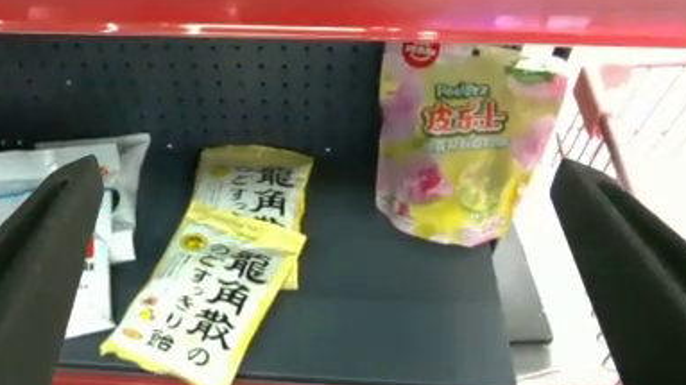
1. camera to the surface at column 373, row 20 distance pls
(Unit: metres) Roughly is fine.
It's 0.23 metres away.
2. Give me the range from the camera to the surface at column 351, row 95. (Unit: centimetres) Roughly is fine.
Around 66 centimetres.
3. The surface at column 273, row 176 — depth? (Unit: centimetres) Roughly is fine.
67 centimetres, roughly.
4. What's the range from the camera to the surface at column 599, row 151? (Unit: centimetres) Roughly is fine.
52 centimetres or so.
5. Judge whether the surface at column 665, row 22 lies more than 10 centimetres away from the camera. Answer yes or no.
yes
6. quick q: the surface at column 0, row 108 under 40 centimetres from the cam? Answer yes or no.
no
